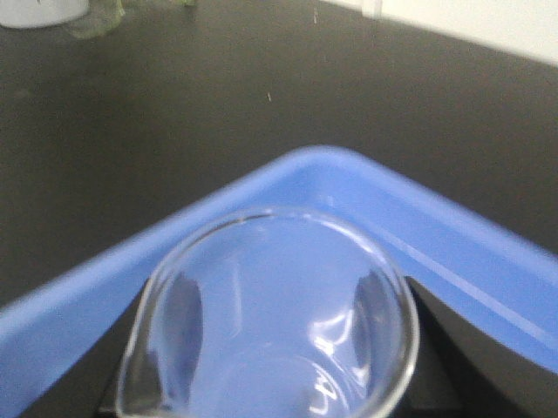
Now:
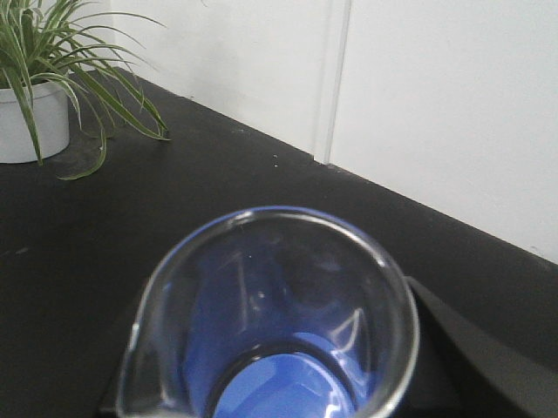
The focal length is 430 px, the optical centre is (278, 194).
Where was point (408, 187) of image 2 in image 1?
[484, 28]
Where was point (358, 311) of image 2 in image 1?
moved
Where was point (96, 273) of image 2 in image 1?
[96, 113]
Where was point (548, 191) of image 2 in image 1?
out of view
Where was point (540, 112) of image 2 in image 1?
out of view
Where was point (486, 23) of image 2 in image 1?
out of view
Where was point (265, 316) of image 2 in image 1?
moved
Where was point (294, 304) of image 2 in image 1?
moved
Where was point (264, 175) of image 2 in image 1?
[302, 30]
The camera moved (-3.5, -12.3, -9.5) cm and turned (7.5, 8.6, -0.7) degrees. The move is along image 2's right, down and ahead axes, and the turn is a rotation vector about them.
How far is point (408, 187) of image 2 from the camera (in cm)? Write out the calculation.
Same point in image 1: (484, 28)
Lens distortion: small
Corrected for the turn = (484, 28) rotated by (-7.5, -8.6, 0.7) degrees = (405, 99)
Disparity in y = 99 - 187 = -88 px
Pixels from centre = 99 - 194 = -95 px
Depth = (focal length * move down - pixels from centre * move ahead) / disparity = (430 * (-12.3) - (-95) * (-9.5)) / (-88) = (-5289 - 902.5) / (-88) = -6191.5 / (-88) = 70.4 cm
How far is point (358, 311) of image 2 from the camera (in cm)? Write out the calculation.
Same point in image 1: it moved, so can't triangulate
Estimated depth: about 11.6 cm
